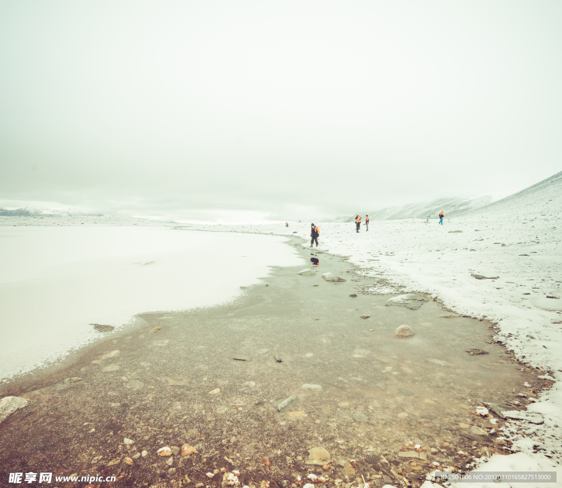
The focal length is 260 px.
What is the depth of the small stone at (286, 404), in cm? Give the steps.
Edges: (277, 409), (294, 396)
Physical size: about 24.5 cm
Size in pixels = sqrt((294 - 277)^2 + (409 - 396)^2) = 21 px
Distance = focal length * physical size / size in pixels = 260 * 24.5 / 21 = 303.3 cm
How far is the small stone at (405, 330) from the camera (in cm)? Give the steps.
Edges: (394, 332), (413, 331)
Physical size: about 37.1 cm
Size in pixels = sqrt((413 - 394)^2 + (332 - 331)^2) = 19 px
Distance = focal length * physical size / size in pixels = 260 * 37.1 / 19 = 507.7 cm
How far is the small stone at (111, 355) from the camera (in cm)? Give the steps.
Edges: (100, 358), (120, 351)
Physical size: about 32.2 cm
Size in pixels = sqrt((120 - 100)^2 + (358 - 351)^2) = 21 px
Distance = focal length * physical size / size in pixels = 260 * 32.2 / 21 = 398.7 cm
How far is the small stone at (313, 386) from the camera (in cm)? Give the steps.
Edges: (302, 386), (321, 387)
Physical size: about 25.4 cm
Size in pixels = sqrt((321 - 302)^2 + (387 - 386)^2) = 19 px
Distance = focal length * physical size / size in pixels = 260 * 25.4 / 19 = 347.6 cm
